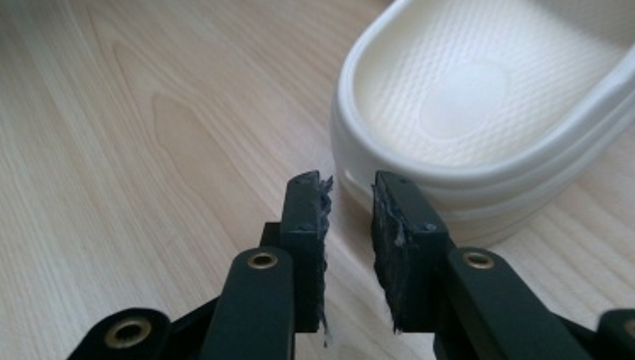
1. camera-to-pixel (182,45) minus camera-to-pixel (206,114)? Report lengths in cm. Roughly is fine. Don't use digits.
three centimetres
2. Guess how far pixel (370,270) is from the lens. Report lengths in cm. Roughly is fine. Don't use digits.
fourteen centimetres
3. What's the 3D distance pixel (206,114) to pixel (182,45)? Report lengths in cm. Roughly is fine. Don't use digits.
six centimetres
